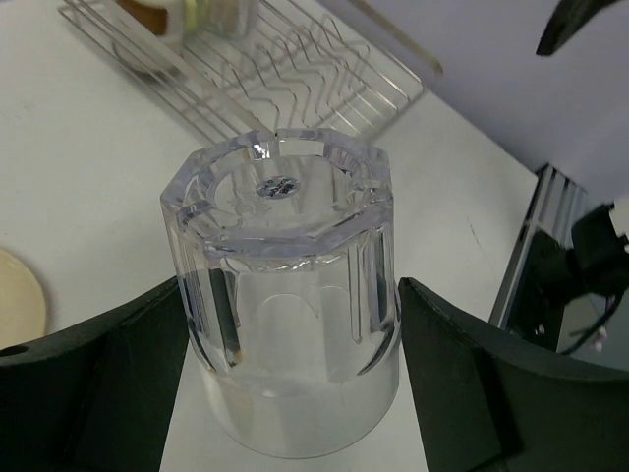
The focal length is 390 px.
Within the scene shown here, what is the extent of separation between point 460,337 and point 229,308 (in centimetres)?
5.5

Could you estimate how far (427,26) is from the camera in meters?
0.668

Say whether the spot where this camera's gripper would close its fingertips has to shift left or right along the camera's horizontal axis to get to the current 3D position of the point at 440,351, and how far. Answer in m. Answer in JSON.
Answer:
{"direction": "right", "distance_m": 0.040}

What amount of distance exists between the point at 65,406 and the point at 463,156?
657mm

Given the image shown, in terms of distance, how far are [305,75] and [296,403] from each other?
55.7cm

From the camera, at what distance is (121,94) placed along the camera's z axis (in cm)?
44.5

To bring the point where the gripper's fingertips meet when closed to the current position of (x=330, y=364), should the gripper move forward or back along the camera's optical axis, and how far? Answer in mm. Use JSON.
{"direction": "back", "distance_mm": 44}

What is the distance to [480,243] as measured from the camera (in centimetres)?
54.7

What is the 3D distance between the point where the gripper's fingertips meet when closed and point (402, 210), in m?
0.397

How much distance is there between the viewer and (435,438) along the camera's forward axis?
10.6cm

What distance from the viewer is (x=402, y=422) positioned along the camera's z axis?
0.380m

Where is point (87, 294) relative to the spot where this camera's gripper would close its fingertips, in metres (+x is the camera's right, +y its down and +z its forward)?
(-0.190, 0.031, 0.183)

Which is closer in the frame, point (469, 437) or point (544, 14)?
point (469, 437)

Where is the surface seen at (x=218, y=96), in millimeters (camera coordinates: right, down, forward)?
(-87, -131, 354)

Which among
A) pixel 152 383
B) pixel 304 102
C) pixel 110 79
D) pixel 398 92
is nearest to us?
pixel 152 383

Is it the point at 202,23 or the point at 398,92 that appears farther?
the point at 398,92

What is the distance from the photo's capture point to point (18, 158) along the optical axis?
36.6 cm

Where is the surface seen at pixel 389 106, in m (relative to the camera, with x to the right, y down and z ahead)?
(0.123, -0.212, 0.618)

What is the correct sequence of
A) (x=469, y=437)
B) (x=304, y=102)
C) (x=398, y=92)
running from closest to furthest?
(x=469, y=437) < (x=304, y=102) < (x=398, y=92)

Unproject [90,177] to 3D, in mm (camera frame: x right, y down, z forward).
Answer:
(-223, -61, 383)

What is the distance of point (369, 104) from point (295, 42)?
0.509 ft

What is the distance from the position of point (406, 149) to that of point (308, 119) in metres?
0.161

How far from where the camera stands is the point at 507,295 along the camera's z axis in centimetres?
50.8

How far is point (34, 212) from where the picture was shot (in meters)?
0.348

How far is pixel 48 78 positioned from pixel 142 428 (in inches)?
18.24

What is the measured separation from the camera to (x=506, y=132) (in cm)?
71.4

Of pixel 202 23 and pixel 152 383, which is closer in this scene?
pixel 152 383
